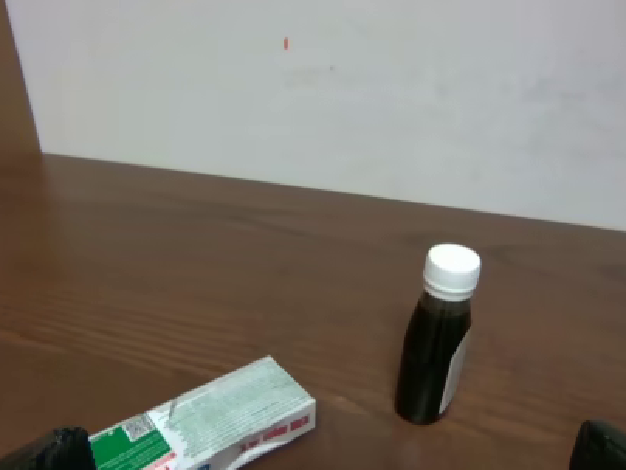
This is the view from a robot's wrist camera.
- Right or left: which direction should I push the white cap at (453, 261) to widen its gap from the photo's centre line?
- Right.
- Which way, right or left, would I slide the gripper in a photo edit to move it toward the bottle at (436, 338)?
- Right.
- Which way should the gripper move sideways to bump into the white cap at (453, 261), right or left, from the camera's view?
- Right.
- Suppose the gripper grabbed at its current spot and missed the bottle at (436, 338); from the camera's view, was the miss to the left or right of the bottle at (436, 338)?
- Left.
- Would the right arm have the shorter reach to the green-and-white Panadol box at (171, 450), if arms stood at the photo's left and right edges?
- No.
